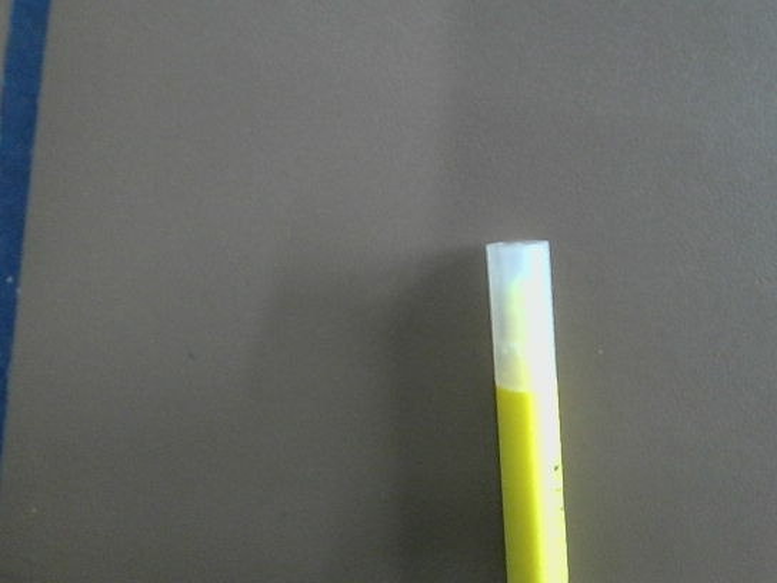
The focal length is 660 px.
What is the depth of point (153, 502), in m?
0.174
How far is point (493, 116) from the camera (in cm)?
16.9
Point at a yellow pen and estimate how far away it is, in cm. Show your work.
Location: (519, 265)
Edge pixels: (498, 414), (558, 410)
Apparent span = √((558 − 498)² + (414 − 410)²) = 60 px
Actual span ≈ 1.5 cm
Distance = focal length × actual span / apparent span = 660 × 1.5 / 60 = 16.5 cm
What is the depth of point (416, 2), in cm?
16.7
